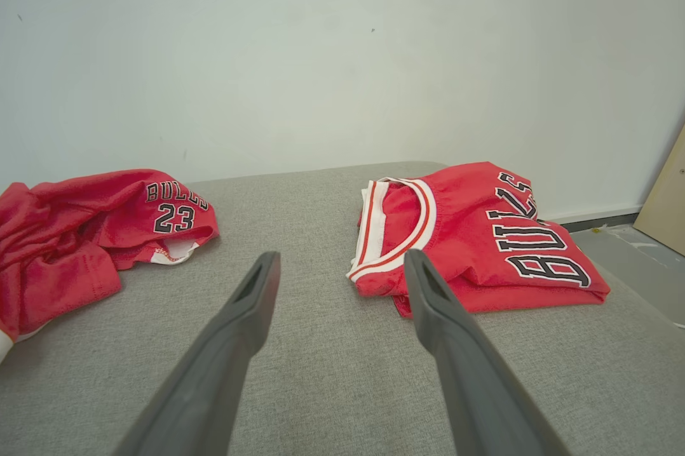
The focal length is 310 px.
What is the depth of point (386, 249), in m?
0.266
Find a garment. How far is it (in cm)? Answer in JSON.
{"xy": [455, 213], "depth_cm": 28.6}
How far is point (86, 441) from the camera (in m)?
0.168
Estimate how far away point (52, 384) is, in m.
0.191
